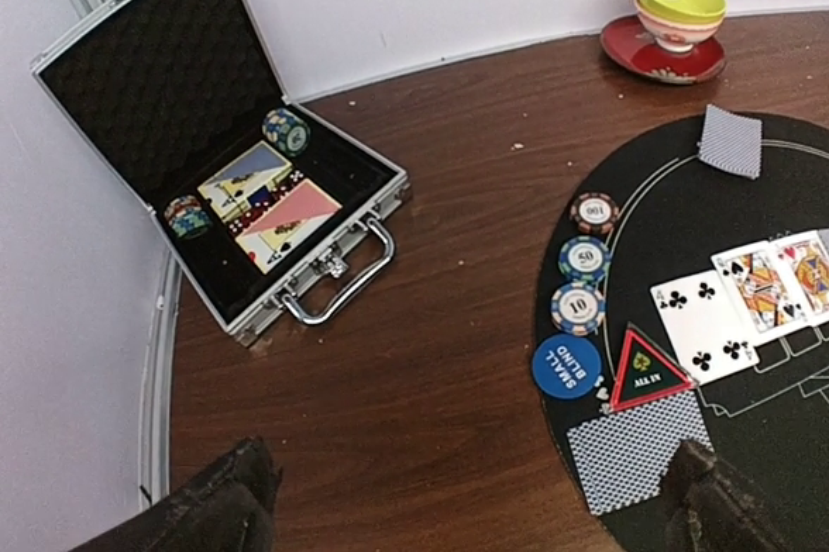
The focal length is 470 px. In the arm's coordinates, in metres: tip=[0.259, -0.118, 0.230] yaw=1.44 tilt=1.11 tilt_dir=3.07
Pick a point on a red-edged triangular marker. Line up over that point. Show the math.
Red-edged triangular marker: at (650, 376)
Spot straight below the gripper: (505, 525)
Error right in the image ~ 0.105 m
Error up in the image ~ 0.094 m
Image right, in the arm's axes = (cos(yaw), sin(yaw)) = (cos(1.44), sin(1.44)) = (0.130, 0.991)
Image up, in the arm's axes = (-sin(yaw), cos(yaw)) = (-0.991, 0.130)
Move = error right * image right + error up * image up = 0.105 * (0.130, 0.991) + 0.094 * (-0.991, 0.130) = (-0.080, 0.116) m
Target = tip + move = (0.259, -0.118) + (-0.080, 0.116) = (0.179, -0.002) m
Length of the move = sqrt((-0.080)**2 + 0.116**2) = 0.141 m
Already lined up (within 0.02 m)? 0.141 >= 0.02, so no
